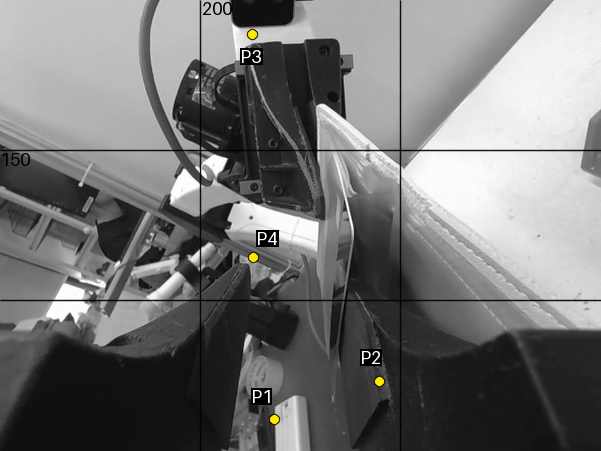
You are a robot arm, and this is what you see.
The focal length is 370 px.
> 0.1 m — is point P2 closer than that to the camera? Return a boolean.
true
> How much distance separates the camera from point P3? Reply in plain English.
About 0.248 m from the camera.
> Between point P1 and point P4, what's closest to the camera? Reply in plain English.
point P1
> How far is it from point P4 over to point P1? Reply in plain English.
That's roughly 0.365 m.
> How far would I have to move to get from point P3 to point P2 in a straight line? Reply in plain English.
Around 0.243 m.
